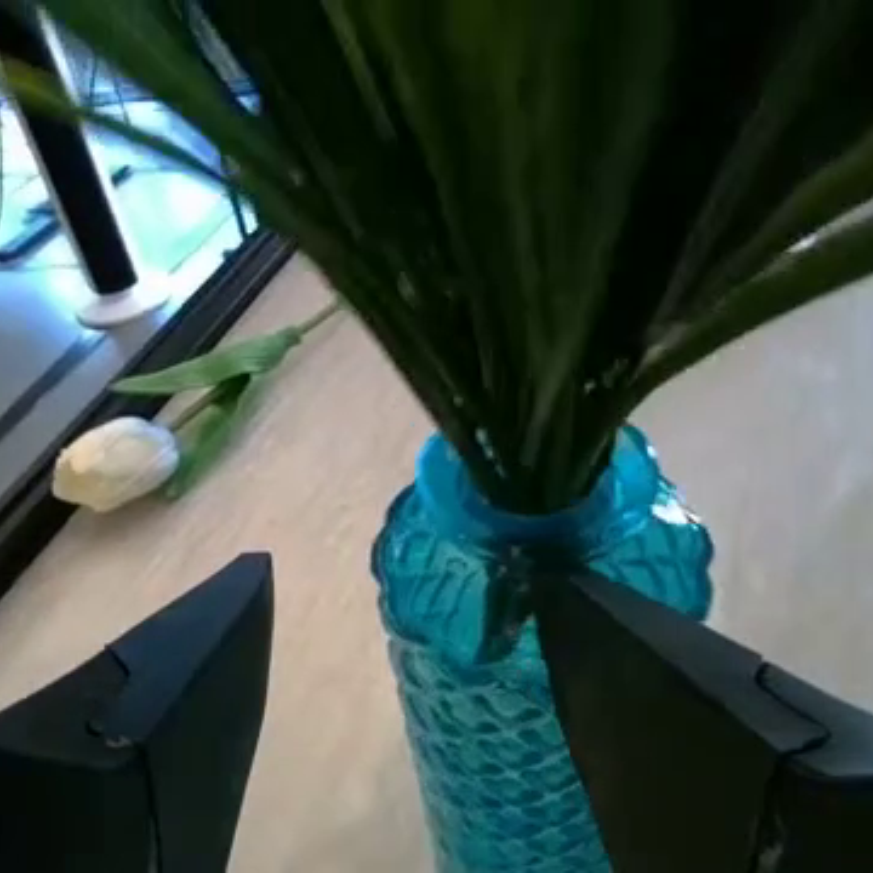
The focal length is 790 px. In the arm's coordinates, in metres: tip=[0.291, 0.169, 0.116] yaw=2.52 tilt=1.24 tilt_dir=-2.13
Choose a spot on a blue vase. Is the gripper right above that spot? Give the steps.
Blue vase: pixel (508, 803)
Going straight down, the gripper lands at: (434, 666)
Error right in the picture ≈ 0.008 m
Error up in the picture ≈ -0.008 m
Picture right, in the arm's axes = (cos(yaw), sin(yaw)) = (cos(2.52), sin(2.52)) = (-0.813, 0.582)
Picture up, in the arm's axes = (-sin(yaw), cos(yaw)) = (-0.582, -0.813)
Move = error right × picture right + error up × picture up = 0.008 × (-0.813, 0.582) + (-0.008) × (-0.582, -0.813) = (-0.002, 0.011) m
New position = tip + move = (0.291, 0.169) + (-0.002, 0.011) = (0.289, 0.180) m
Length of the move = √((-0.002)² + 0.011²) = 0.011 m
Lined up (within 0.02 m)? 0.011 < 0.02, so yes
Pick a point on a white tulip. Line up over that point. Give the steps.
White tulip: pixel (120, 461)
Going straight down, the gripper lands at: (434, 666)
Error right in the picture ≈ -0.117 m
Error up in the picture ≈ 0.158 m
Picture right, in the arm's axes = (cos(yaw), sin(yaw)) = (cos(2.52), sin(2.52)) = (-0.813, 0.582)
Picture up, in the arm's axes = (-sin(yaw), cos(yaw)) = (-0.582, -0.813)
Move = error right × picture right + error up × picture up = -0.117 × (-0.813, 0.582) + 0.158 × (-0.582, -0.813) = (0.003, -0.197) m
New position = tip + move = (0.291, 0.169) + (0.003, -0.197) = (0.294, -0.028) m
Length of the move = √(0.003² + (-0.197)²) = 0.197 m
Lined up to begin with (within 0.02 m)? 0.197 ≥ 0.02, so no
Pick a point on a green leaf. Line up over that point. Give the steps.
Green leaf: pixel (243, 360)
Going straight down, the gripper lands at: (434, 666)
Error right in the picture ≈ -0.078 m
Error up in the picture ≈ 0.234 m
Picture right, in the arm's axes = (cos(yaw), sin(yaw)) = (cos(2.52), sin(2.52)) = (-0.813, 0.582)
Picture up, in the arm's axes = (-sin(yaw), cos(yaw)) = (-0.582, -0.813)
Move = error right × picture right + error up × picture up = -0.078 × (-0.813, 0.582) + 0.234 × (-0.582, -0.813) = (-0.073, -0.236) m
New position = tip + move = (0.291, 0.169) + (-0.073, -0.236) = (0.218, -0.067) m
Length of the move = √((-0.073)² + (-0.236)²) = 0.247 m
Lined up to begin with (within 0.02 m)? 0.247 ≥ 0.02, so no
